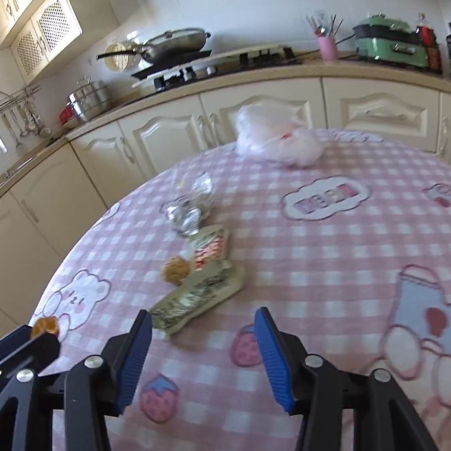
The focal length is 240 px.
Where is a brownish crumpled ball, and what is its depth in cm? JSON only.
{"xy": [175, 269], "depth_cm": 18.1}
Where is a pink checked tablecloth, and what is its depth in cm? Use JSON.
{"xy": [338, 266], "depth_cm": 15.3}
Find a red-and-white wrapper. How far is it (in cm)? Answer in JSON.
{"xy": [211, 245], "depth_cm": 19.2}
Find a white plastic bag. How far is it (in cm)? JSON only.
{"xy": [279, 139], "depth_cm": 23.9}
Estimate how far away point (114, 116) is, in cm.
87.5
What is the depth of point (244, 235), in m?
0.20
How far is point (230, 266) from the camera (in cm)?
17.1
